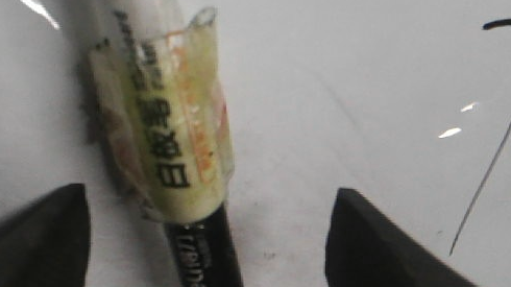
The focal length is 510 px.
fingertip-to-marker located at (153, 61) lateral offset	11 millimetres to the left.
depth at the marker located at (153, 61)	95 millimetres.
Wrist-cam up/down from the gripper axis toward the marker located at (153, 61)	Up.
